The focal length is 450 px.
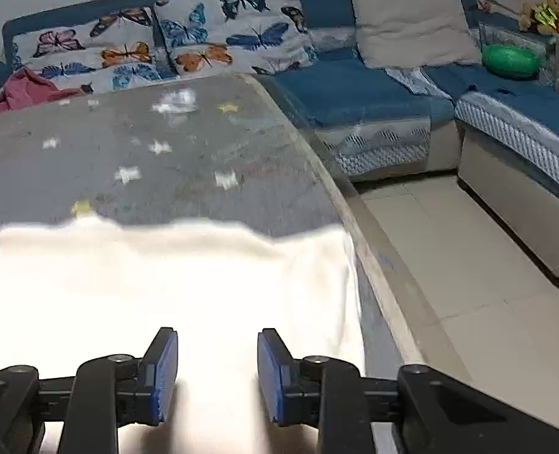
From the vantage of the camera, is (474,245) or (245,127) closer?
(245,127)

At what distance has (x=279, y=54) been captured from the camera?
177.6 centimetres

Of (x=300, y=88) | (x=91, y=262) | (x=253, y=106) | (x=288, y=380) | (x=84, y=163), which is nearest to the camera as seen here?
(x=288, y=380)

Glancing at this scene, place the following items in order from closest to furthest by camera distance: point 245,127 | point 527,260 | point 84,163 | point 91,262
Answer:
point 91,262
point 84,163
point 245,127
point 527,260

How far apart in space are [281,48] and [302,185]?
1590 mm

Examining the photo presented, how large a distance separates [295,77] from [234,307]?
1615 mm

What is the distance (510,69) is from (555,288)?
37.40 inches

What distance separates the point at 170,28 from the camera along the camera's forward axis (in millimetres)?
1675

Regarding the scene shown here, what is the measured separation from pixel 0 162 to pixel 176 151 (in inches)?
8.01

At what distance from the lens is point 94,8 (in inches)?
63.94

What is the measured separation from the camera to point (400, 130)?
4.896 feet

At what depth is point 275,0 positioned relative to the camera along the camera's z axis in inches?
68.04

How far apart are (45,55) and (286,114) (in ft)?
5.024

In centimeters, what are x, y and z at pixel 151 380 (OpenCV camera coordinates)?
(-2.7, 3.4, 9.2)

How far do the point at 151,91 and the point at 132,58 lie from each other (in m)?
1.240

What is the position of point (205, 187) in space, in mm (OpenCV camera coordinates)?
(-58, -31, 350)

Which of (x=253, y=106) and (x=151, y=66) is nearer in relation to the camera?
(x=253, y=106)

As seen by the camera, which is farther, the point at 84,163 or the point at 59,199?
the point at 84,163

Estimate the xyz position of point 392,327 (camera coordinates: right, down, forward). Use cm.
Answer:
(6.0, 5.2, 22.8)

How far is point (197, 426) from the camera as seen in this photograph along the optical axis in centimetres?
15.1

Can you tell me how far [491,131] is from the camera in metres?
1.339

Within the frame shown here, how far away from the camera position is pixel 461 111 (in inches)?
57.69

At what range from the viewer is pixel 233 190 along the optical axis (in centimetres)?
34.4
